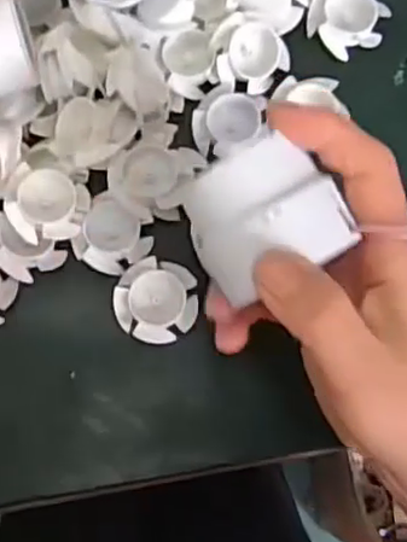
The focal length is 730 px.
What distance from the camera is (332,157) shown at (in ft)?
0.865

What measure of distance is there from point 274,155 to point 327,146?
0.019 meters

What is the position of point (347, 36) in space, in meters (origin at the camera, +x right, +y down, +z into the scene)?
(0.075, -0.123, 0.396)

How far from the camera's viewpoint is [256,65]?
1.293 feet

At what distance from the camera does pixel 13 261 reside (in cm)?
35.0

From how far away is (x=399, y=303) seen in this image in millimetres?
262

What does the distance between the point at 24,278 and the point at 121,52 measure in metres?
0.119

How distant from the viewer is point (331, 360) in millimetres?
245

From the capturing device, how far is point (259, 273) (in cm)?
24.2

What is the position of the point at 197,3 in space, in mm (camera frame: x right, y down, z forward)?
(-4, -143, 396)

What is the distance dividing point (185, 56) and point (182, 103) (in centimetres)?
2.9

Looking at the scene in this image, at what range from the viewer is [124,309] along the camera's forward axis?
356mm

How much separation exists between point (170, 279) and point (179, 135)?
0.080 metres

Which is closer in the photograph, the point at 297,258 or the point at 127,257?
the point at 297,258

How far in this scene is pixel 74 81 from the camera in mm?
360

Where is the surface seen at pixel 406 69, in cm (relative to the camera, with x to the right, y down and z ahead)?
(10.9, -10.9, 40.8)

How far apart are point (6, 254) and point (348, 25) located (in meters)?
0.219

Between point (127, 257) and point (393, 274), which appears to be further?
point (127, 257)

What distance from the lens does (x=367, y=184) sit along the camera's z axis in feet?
0.861

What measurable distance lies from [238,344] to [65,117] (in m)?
0.151
